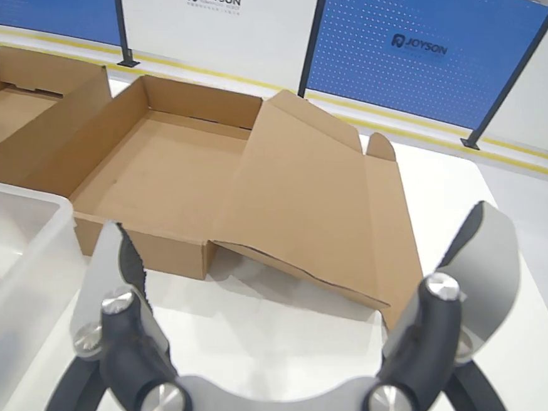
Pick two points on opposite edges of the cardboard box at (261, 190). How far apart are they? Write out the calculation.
Real size ≈ 48.0 cm
Edge pixels: (65, 143), (410, 226)
Size in the image = √((410 − 65)² + (226 − 143)²) = 355 px
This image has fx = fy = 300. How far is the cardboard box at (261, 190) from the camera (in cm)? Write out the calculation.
Depth = focal length × real size / size in the image = 300 × 48.0 / 355 = 40.6 cm
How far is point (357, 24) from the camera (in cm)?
205.5
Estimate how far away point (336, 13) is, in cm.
203.7
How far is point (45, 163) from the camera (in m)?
0.333
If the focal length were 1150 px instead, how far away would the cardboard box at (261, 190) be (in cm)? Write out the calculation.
Depth = focal length × real size / size in the image = 1150 × 48.0 / 355 = 155.5 cm
